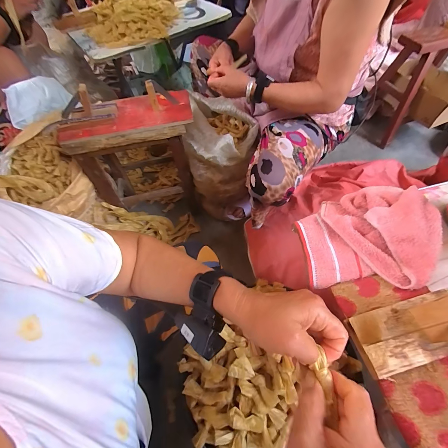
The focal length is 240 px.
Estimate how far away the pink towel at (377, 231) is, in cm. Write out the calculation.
Edge pixels: (295, 226), (442, 226)
True span ~ 23.9 cm
Span in the image = 442 - 295 = 147 px
Distance from the camera = focal length * true span / span in the image = 240 * 23.9 / 147 = 39.0 cm
